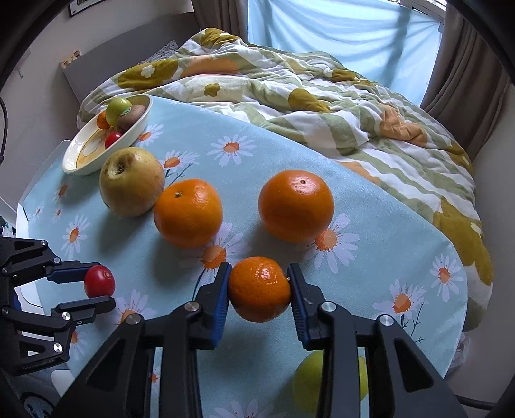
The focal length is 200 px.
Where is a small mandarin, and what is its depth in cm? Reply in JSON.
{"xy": [259, 289], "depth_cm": 9.3}
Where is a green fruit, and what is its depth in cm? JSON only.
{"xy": [308, 382], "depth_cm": 8.4}
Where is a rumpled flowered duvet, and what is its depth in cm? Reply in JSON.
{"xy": [289, 86], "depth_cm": 55.0}
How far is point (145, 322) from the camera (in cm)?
6.8
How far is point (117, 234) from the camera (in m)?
0.175
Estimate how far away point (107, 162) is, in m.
0.143
